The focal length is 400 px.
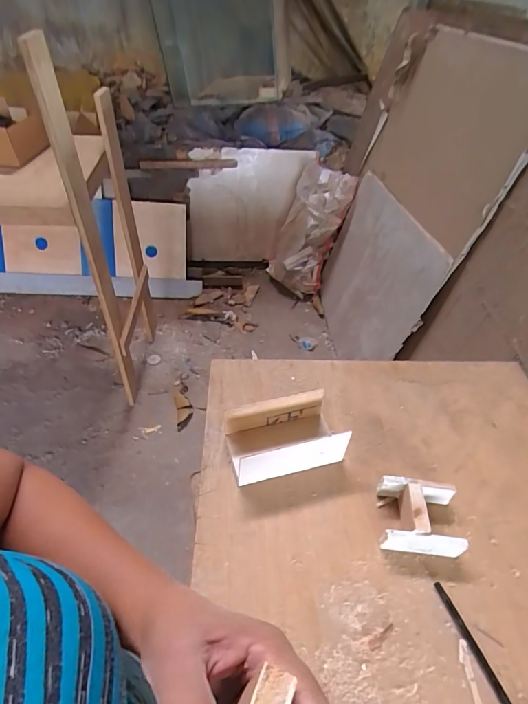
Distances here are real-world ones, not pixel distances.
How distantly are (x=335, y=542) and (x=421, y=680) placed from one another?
0.14 metres

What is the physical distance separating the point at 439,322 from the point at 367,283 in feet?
1.42

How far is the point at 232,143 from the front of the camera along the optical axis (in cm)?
191.3

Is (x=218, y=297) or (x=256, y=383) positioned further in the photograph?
(x=218, y=297)

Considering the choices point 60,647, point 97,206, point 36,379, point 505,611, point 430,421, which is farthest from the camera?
point 97,206

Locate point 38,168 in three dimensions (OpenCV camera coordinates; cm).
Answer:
(-58.1, -47.1, 103.6)

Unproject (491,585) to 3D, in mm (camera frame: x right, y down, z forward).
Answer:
(249, 256, 441)

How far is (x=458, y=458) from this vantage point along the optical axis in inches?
21.81

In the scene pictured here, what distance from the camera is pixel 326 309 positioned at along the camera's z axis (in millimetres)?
2002

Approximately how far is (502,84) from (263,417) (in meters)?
1.24

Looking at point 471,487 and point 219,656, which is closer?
point 219,656

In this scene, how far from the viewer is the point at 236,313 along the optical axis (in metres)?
2.00

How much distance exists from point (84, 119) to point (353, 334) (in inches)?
50.31

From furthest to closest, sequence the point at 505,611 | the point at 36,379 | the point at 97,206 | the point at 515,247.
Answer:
the point at 97,206 → the point at 36,379 → the point at 515,247 → the point at 505,611

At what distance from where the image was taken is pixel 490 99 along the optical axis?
3.978ft

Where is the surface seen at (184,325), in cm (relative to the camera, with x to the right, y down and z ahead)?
(-36.9, -12.3, 186.9)

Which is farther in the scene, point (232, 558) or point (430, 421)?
point (430, 421)

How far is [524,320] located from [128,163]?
1.76 m

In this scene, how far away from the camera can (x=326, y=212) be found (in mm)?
1834

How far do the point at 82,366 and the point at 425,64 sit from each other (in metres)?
1.71

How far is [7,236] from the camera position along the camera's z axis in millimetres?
1620

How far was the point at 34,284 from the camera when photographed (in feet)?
6.33

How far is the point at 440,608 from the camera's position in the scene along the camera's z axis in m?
0.42
